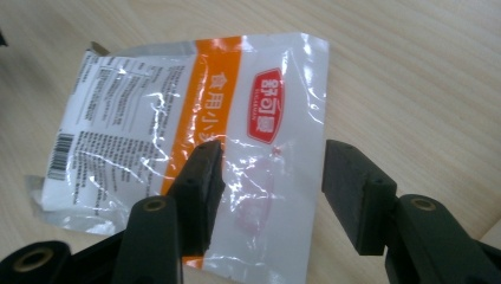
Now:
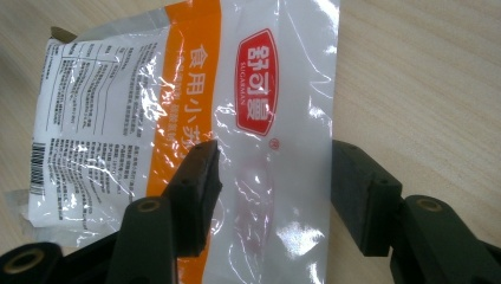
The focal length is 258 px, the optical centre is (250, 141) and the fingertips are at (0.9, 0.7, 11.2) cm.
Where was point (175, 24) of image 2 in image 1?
[201, 54]
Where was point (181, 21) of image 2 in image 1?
[206, 53]
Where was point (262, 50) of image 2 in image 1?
[273, 82]
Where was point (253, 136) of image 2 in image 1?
[260, 143]
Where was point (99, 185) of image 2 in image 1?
[120, 174]
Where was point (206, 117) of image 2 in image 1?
[221, 127]
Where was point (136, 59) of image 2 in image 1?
[165, 76]
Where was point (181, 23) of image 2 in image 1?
[206, 54]
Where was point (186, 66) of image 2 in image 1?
[206, 87]
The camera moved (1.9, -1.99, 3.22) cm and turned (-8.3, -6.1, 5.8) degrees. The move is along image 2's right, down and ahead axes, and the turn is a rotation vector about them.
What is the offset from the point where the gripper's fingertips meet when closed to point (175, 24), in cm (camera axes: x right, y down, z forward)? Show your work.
In image 1: (201, 54)
Lens distortion: small
With the camera's turn undone = (201, 54) rotated by (8.3, 6.1, -5.8) degrees = (216, 16)
Parallax in x = 216 - 175 = 41 px
Pixels from centre = 216 - 250 = -34 px
Depth = (focal length * move right - pixels from centre * move ahead) / parallax = (258 * 1.9 - (-34) * 3.22) / 41 = (490.2 - (-109.48)) / 41 = 599.68 / 41 = 14.6 cm
Right of the camera = (x - centre x) * depth / focal length = (175 - 250) * 14.6 / 258 = -4.2 cm
Down from the camera = (y - centre y) * depth / focal length = (24 - 141) * 14.6 / 258 = -6.6 cm
From the fingertips = (right, down, depth) - fingertips = (-4.2, -6.6, 14.6) - (0.9, 0.7, 11.2) = (-5.1, -7.3, 3.4) cm
Would closing now pinch that exact spot? no
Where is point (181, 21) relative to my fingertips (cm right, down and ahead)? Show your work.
In image 1: (206, 53)
Lens distortion: small
With the camera's turn undone = (206, 53) rotated by (8.3, 6.1, -5.8) degrees = (221, 14)
Parallax in x = 221 - 181 = 40 px
Pixels from centre = 221 - 250 = -29 px
Depth = (focal length * move right - pixels from centre * move ahead) / parallax = (258 * 1.9 - (-29) * 3.22) / 40 = (490.2 - (-93.38)) / 40 = 583.58 / 40 = 14.6 cm
Right of the camera = (x - centre x) * depth / focal length = (181 - 250) * 14.6 / 258 = -3.9 cm
Down from the camera = (y - centre y) * depth / focal length = (21 - 141) * 14.6 / 258 = -6.8 cm
From the fingertips = (right, down, depth) - fingertips = (-3.9, -6.8, 14.6) - (0.9, 0.7, 11.2) = (-4.8, -7.5, 3.4) cm
Would closing now pinch that exact spot? no
